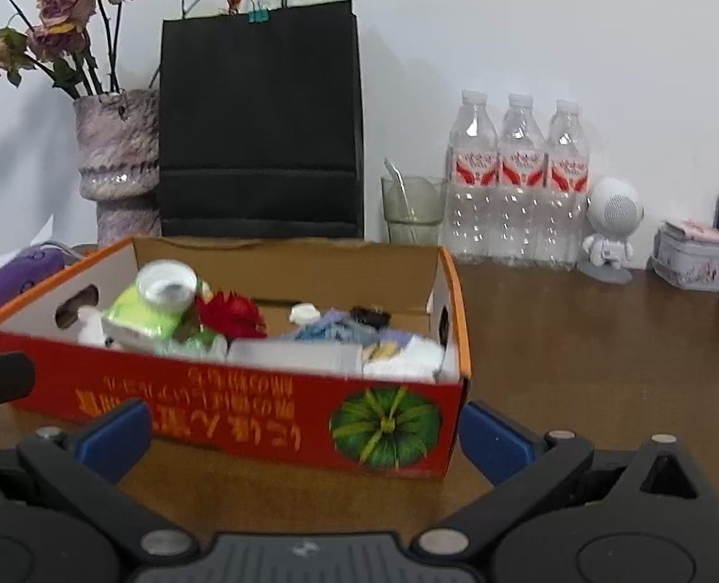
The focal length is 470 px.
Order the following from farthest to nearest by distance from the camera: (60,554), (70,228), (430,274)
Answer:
(70,228) > (430,274) > (60,554)

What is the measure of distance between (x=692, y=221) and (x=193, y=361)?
0.720 m

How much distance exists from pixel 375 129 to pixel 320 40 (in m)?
0.166

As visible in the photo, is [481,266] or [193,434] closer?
[193,434]

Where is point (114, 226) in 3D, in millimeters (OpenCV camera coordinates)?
(-341, -92, 597)

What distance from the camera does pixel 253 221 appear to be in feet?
1.857

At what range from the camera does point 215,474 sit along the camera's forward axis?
253mm

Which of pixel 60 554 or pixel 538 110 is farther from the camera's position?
pixel 538 110

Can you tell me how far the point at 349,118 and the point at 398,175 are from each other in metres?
0.147

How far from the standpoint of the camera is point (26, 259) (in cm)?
38.5

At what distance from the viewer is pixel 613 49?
531mm

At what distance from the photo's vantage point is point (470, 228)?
60.8 cm

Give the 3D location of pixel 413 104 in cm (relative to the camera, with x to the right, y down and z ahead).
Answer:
(7.7, -25.1, 60.4)

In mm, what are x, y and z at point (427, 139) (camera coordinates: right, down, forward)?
(96, -206, 619)

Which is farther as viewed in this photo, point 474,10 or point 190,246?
point 474,10

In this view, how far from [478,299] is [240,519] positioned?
36.6 cm

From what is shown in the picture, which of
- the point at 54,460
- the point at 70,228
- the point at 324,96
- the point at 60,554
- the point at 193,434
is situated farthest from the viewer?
the point at 70,228

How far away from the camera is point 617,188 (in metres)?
0.548

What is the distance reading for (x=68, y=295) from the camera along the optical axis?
1.204 feet

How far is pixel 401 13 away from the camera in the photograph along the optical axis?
1.824 ft

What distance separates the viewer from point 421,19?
55.7cm

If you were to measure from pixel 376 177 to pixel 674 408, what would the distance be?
477mm

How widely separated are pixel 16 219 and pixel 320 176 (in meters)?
0.658
